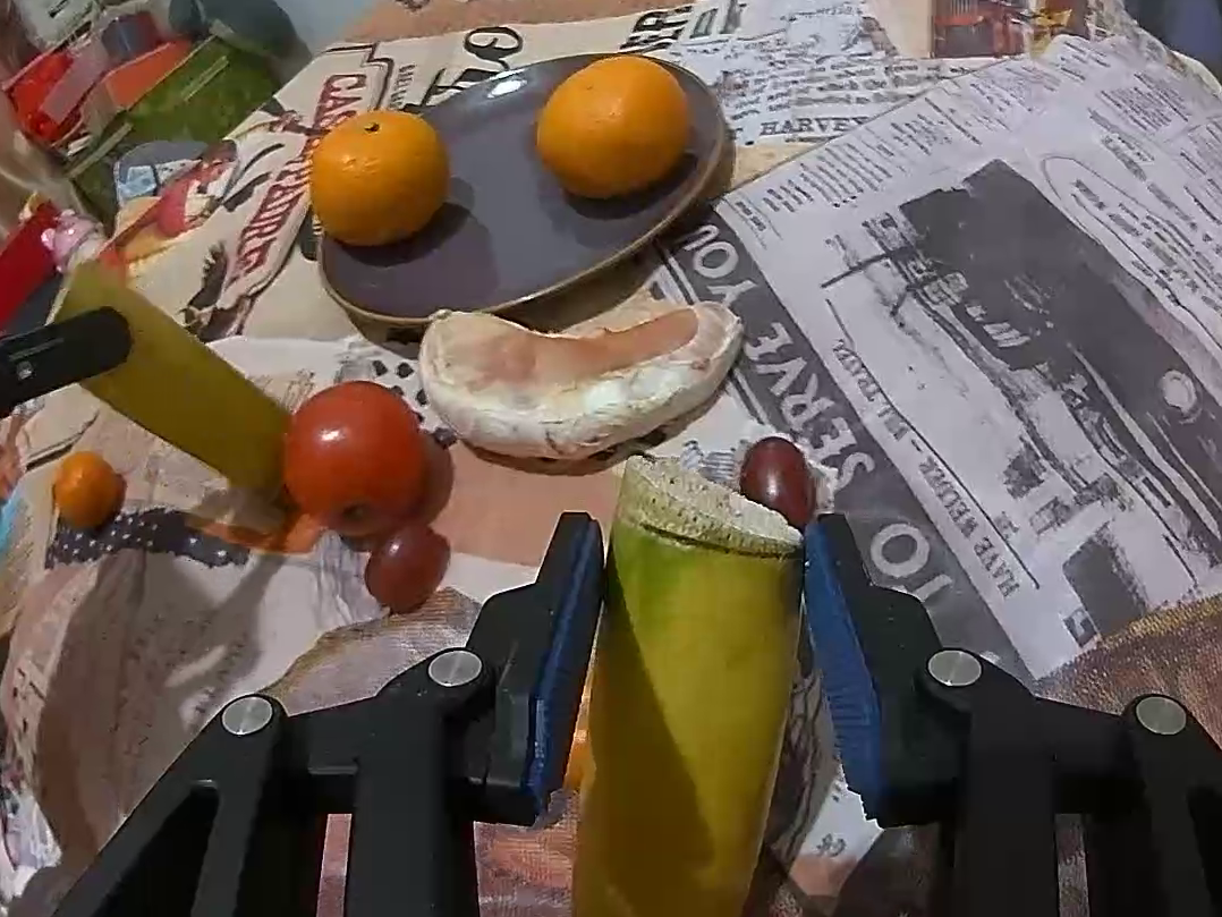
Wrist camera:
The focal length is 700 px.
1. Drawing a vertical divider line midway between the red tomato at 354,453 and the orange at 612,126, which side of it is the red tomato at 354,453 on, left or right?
Left.
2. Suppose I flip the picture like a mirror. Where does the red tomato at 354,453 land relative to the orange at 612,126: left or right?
Right.
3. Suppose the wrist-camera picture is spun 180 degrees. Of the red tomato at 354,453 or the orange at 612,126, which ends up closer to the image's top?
The red tomato.
